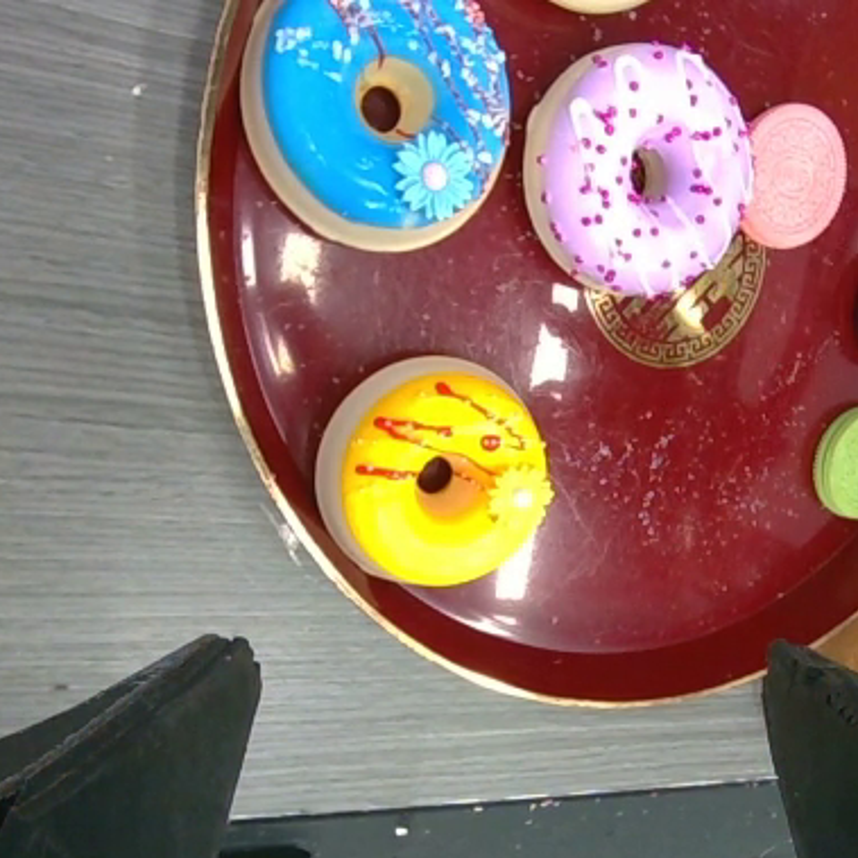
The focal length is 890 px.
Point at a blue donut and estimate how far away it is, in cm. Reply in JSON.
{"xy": [399, 179], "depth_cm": 21.7}
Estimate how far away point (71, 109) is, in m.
0.22
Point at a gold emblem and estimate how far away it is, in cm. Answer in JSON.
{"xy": [682, 329], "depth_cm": 30.0}
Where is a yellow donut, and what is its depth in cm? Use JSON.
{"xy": [435, 487], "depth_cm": 27.3}
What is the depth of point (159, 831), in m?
0.11
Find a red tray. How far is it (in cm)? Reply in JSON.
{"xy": [687, 548], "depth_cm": 32.9}
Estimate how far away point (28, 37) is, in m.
0.21
